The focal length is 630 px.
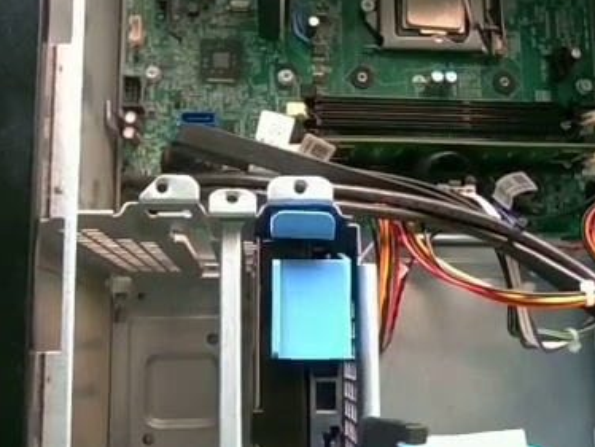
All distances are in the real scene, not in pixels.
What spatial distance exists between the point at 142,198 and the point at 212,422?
17.8cm

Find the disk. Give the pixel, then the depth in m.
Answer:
[312,304], 0.168 m

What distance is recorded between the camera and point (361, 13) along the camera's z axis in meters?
0.34

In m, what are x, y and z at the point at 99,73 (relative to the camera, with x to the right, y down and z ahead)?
(-0.089, -0.067, 0.290)

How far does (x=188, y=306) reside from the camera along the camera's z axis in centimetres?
32.1

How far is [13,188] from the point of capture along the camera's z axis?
0.15m

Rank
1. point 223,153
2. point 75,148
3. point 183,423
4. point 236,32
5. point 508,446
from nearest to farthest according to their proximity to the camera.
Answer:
point 508,446 < point 75,148 < point 223,153 < point 183,423 < point 236,32

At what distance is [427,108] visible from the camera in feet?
1.08

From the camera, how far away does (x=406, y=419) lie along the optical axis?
32.1cm

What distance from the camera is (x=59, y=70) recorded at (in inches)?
6.47

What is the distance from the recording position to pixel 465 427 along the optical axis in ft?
1.06

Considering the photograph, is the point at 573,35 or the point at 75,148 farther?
the point at 573,35

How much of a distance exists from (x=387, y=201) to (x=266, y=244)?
0.09 metres

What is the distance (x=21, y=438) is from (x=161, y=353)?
0.18 m

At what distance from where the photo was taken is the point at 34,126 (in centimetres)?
15.3

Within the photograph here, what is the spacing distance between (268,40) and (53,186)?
0.19 meters

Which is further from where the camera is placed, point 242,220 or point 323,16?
point 323,16

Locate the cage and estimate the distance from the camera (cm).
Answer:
(153, 225), 19.5 cm

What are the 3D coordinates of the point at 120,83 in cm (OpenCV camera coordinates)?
(-8.9, -6.9, 32.1)
